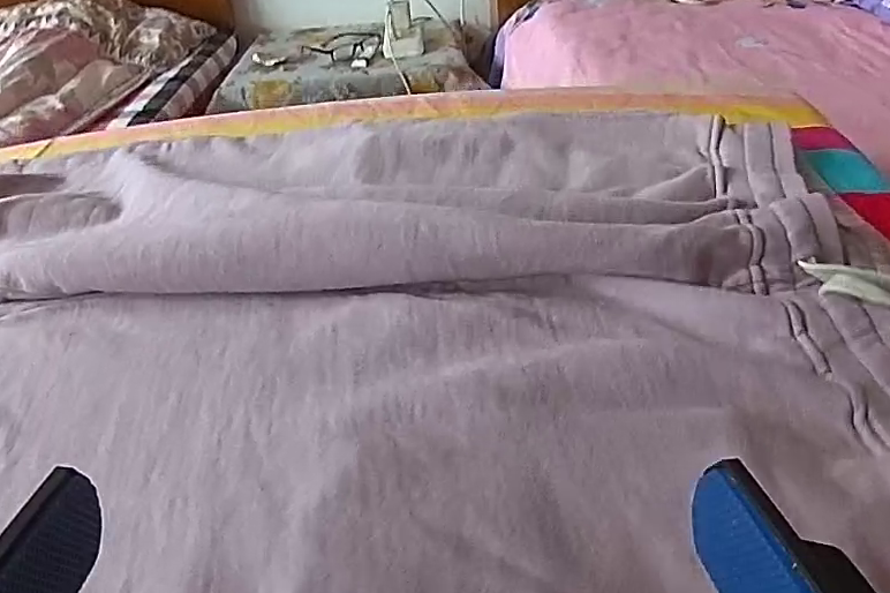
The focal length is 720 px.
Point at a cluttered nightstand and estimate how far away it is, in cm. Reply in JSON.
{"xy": [314, 65], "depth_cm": 137.3}
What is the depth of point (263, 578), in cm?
22.4
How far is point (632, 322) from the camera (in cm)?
30.7
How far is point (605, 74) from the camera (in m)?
0.92
